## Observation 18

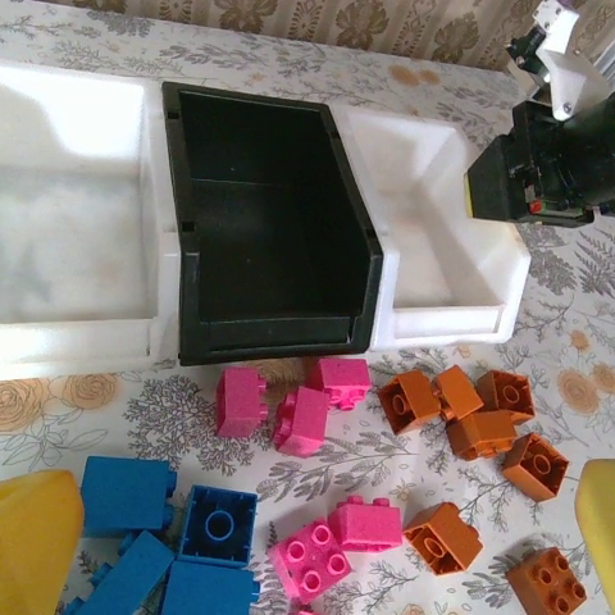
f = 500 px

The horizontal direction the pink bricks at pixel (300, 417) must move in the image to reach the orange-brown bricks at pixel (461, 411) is right.
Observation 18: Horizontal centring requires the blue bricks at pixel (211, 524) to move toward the right.
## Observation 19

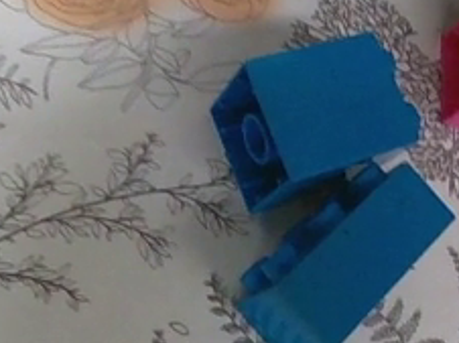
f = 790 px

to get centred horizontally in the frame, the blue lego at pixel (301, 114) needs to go left.
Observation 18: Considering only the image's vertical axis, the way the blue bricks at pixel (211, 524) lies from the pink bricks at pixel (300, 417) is down.
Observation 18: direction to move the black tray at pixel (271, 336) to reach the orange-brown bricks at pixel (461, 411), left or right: right
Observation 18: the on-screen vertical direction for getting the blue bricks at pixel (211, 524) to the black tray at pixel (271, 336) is up
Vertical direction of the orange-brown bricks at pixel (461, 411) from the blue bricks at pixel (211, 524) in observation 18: up
